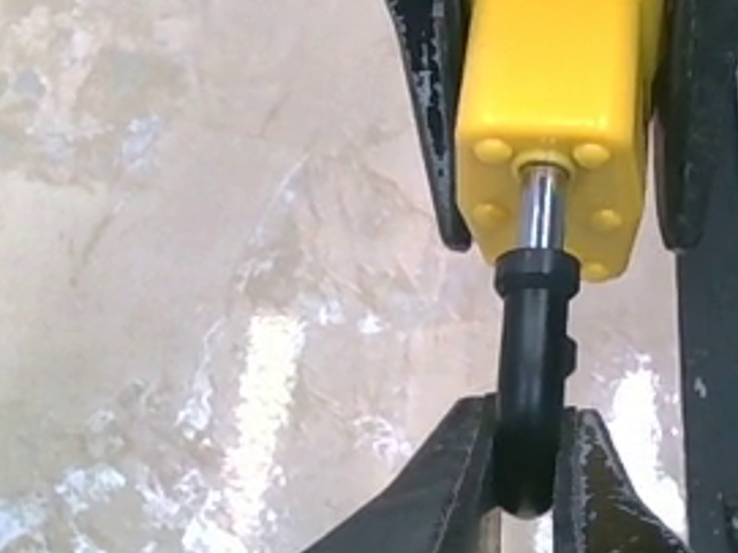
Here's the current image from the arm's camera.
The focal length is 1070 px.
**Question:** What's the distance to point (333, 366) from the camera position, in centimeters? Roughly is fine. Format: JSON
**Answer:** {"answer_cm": 41}

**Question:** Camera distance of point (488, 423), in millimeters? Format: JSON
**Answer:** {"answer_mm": 135}

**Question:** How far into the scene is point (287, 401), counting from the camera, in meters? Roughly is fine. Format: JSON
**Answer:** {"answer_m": 0.41}

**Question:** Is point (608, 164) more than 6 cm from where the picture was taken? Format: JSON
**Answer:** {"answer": true}

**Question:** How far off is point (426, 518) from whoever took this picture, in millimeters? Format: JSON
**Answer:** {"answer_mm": 105}

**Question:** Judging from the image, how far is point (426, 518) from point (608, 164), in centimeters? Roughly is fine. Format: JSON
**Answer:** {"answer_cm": 5}

